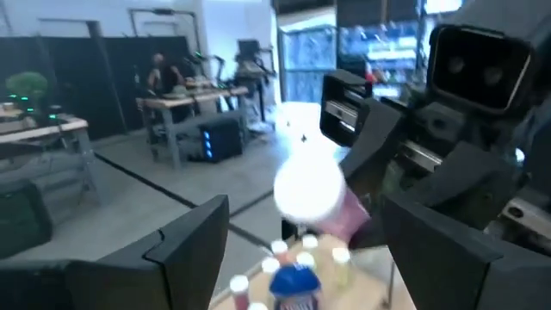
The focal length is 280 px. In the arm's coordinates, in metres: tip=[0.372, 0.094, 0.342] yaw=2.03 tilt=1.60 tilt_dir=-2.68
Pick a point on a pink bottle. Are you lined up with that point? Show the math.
Pink bottle: at (323, 202)
Going straight down, the gripper lands at: (303, 206)
Offset right in the image ≈ 0.006 m
Offset up in the image ≈ -0.005 m
Image right, in the arm's axes = (cos(yaw), sin(yaw)) = (cos(2.03), sin(2.03)) = (-0.443, 0.896)
Image up, in the arm's axes = (-sin(yaw), cos(yaw)) = (-0.896, -0.443)
Move = offset right * image right + offset up * image up = 0.006 * (-0.443, 0.896) + (-0.005) * (-0.896, -0.443) = (0.002, 0.008) m
New position = tip + move = (0.372, 0.094) + (0.002, 0.008) = (0.374, 0.102) m
Distance to move = sqrt(0.002^2 + 0.008^2) = 0.008 m
Lined up (within 0.02 m)? 0.008 < 0.02, so yes
